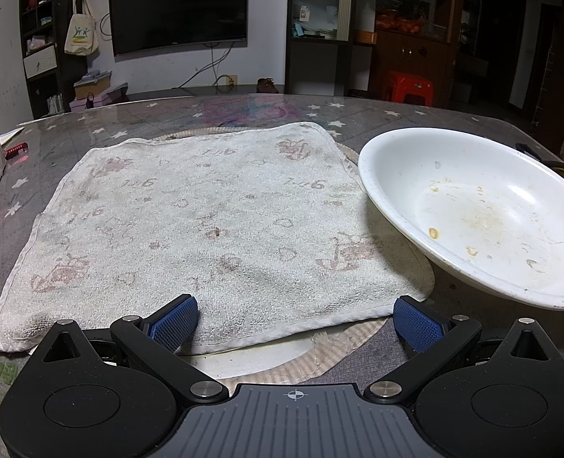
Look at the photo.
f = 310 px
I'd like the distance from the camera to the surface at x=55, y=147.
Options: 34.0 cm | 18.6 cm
34.0 cm
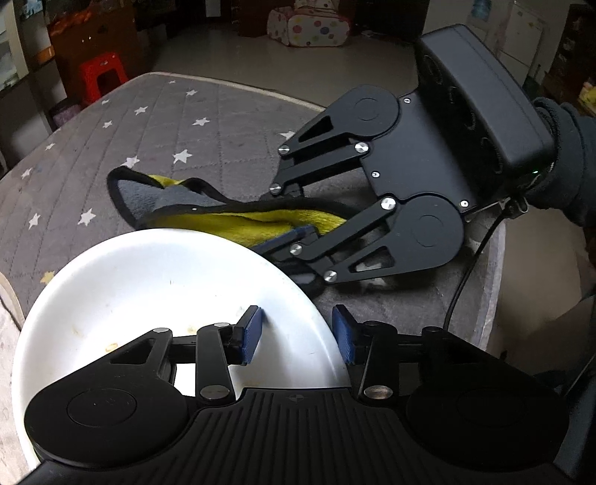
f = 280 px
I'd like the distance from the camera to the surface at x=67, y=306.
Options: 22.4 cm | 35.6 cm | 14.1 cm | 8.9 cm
14.1 cm
